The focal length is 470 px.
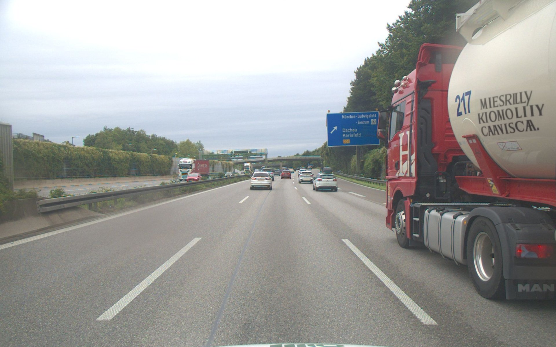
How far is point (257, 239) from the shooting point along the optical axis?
10.7m

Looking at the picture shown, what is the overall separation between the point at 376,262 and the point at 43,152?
5335 cm

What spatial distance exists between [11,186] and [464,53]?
37.2 ft

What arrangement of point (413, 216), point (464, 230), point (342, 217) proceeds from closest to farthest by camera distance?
1. point (464, 230)
2. point (413, 216)
3. point (342, 217)

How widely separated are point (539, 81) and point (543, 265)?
177 centimetres

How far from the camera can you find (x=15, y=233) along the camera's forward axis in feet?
34.4

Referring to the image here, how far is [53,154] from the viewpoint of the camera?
5533cm

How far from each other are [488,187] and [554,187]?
1.53m

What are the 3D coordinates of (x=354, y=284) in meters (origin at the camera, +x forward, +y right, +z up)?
(6.54, 1.00, -1.52)

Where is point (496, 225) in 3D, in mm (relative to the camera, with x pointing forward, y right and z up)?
(5791, 2651, -642)

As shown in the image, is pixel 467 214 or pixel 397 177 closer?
pixel 467 214

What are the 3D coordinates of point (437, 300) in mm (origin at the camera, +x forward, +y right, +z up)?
(5702, 1885, -1507)

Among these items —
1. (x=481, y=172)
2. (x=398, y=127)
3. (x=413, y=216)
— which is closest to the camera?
(x=481, y=172)

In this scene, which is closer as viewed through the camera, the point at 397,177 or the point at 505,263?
the point at 505,263

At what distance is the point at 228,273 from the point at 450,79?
4.93 m

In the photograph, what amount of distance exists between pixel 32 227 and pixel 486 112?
10409mm

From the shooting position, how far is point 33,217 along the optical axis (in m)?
11.6

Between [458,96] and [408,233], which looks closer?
[458,96]

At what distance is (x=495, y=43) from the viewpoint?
5.87 m

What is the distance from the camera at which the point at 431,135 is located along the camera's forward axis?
808 centimetres

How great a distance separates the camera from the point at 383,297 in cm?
590

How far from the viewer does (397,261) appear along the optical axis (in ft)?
27.0

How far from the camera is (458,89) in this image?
8.09 metres
